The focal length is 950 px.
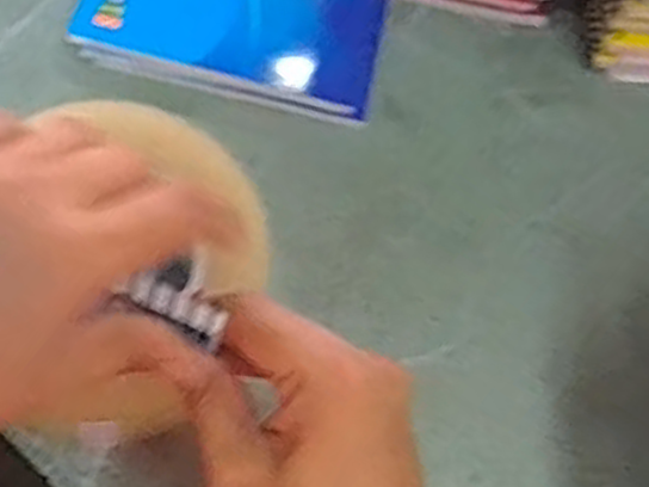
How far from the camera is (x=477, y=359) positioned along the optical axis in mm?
424

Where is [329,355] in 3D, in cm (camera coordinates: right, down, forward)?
(0.1, 3.2, 27.8)

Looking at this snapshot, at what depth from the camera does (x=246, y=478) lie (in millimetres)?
274

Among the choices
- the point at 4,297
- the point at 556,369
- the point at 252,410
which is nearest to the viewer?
the point at 4,297

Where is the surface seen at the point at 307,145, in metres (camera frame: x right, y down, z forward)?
(-0.009, -0.047, 0.452)

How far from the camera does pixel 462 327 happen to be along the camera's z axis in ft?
1.409

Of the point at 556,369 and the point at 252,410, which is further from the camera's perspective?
the point at 556,369

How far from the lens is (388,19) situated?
48.3 cm

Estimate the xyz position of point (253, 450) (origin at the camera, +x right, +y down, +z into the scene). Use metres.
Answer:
(-0.021, 0.060, 0.278)

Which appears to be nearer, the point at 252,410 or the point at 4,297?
the point at 4,297

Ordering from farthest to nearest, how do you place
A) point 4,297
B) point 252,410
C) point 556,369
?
point 556,369, point 252,410, point 4,297

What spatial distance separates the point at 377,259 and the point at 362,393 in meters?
0.166

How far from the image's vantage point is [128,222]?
0.789 ft

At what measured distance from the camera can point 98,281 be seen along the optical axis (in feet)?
0.786

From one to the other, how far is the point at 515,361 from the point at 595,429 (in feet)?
0.139

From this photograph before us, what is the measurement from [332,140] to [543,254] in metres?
0.109

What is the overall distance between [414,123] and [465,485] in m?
0.169

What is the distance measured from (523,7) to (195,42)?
169 millimetres

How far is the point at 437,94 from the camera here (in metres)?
0.474

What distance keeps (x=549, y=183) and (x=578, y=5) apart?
104mm

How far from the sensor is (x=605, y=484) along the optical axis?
416mm

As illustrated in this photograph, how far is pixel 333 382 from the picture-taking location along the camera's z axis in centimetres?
27.3
